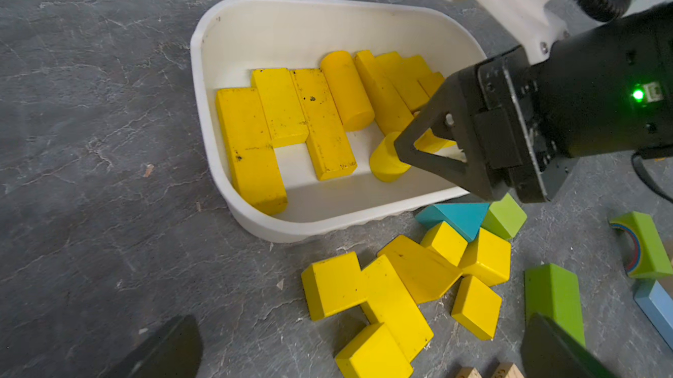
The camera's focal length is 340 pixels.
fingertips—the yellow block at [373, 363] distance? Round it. 12 centimetres
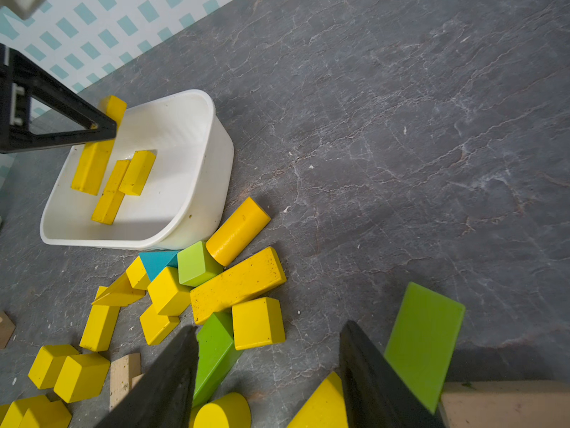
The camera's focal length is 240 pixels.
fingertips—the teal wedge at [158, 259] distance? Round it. 18 centimetres
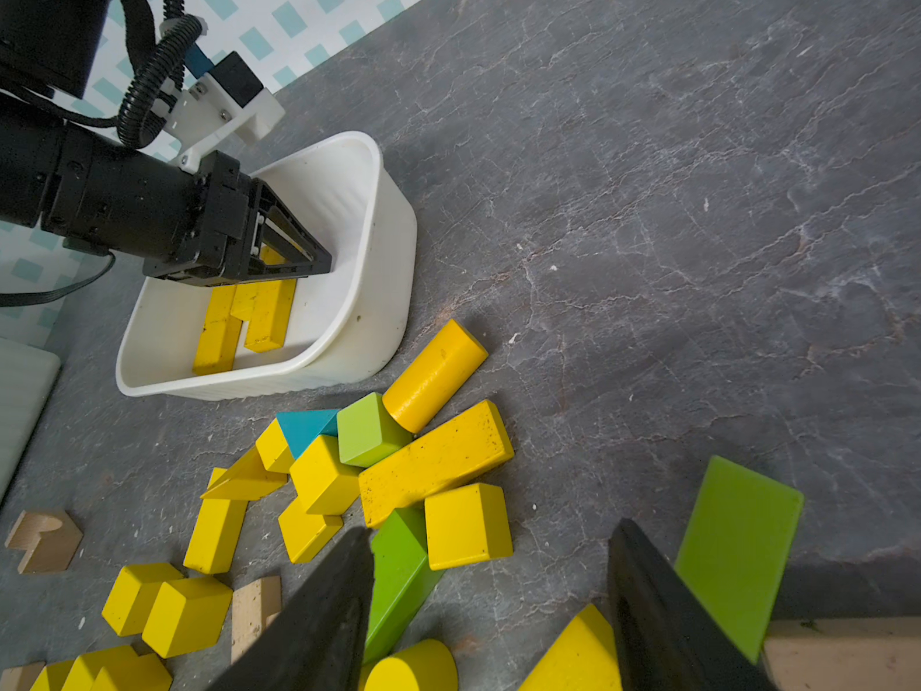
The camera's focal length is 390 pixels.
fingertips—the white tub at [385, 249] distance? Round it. 19 centimetres
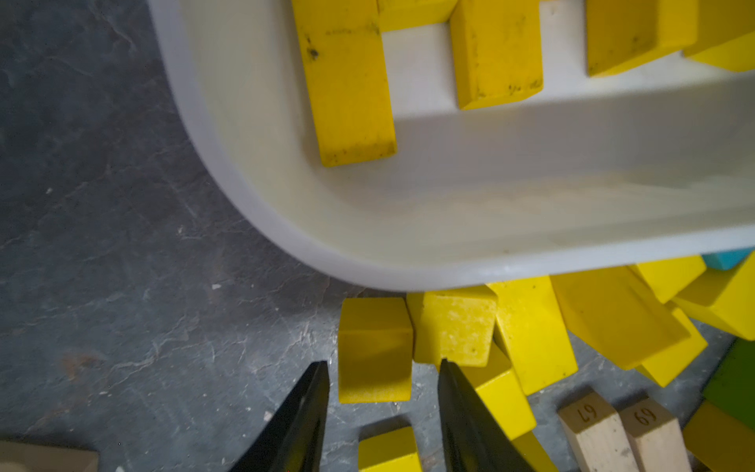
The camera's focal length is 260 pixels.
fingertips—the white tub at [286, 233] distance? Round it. 7 centimetres
